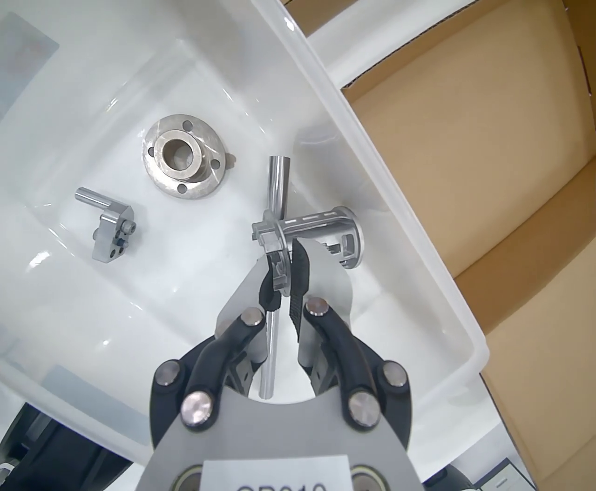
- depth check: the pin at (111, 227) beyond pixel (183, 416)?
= Yes
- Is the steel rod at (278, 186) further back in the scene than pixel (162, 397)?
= Yes
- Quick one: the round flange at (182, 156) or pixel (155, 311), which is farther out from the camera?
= pixel (155, 311)
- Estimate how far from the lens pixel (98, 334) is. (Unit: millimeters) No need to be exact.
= 189
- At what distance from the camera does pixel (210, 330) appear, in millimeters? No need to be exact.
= 210
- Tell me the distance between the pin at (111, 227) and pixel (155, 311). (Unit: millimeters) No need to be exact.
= 82
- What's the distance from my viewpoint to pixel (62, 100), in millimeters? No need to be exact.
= 136
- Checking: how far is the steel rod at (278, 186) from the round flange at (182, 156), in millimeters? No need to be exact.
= 77
